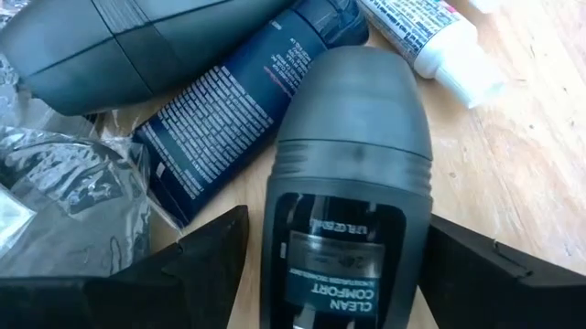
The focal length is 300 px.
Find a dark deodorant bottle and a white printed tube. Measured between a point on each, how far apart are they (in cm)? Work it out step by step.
Dark deodorant bottle: pixel (349, 197), depth ≈ 7.3 cm
White printed tube: pixel (428, 31), depth ≈ 10.6 cm
Offset across the image ≈ 6.6 cm
Depth offset = 10.6 − 7.3 = 3.3 cm
Total distance = √(offset across the image² + depth offset²) = √(6.6² + 3.3²) = 7.4 cm
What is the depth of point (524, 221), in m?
0.104
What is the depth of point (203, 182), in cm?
10.8
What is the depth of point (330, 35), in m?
0.101
